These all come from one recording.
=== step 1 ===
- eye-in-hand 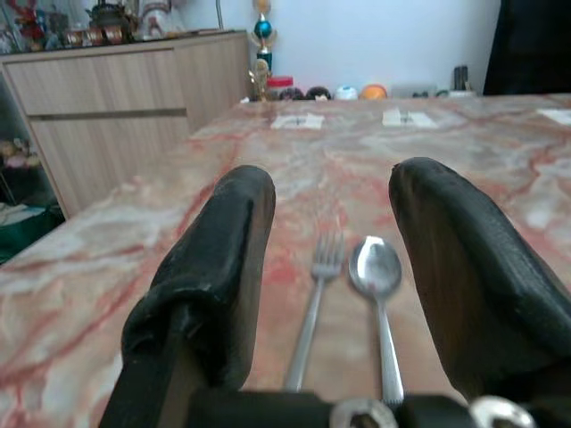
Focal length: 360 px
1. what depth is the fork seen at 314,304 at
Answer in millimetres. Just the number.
249
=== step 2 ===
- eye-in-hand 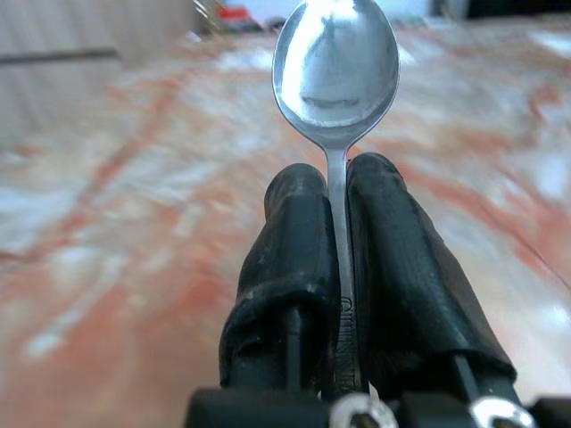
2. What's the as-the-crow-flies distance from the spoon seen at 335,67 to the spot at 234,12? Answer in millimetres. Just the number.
1076
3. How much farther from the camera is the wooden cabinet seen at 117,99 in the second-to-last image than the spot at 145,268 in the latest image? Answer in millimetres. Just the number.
733
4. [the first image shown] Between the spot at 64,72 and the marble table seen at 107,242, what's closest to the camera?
marble table seen at 107,242
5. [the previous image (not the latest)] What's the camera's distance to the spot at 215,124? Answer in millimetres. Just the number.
731
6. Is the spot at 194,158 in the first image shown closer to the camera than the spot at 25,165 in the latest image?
No
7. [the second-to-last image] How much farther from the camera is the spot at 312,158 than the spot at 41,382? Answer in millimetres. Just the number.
303
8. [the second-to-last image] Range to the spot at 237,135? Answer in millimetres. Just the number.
654
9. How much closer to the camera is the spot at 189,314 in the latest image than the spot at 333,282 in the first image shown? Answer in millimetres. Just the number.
88
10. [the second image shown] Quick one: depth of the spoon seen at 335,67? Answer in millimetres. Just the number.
113
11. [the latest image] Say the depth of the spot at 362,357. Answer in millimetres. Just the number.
72
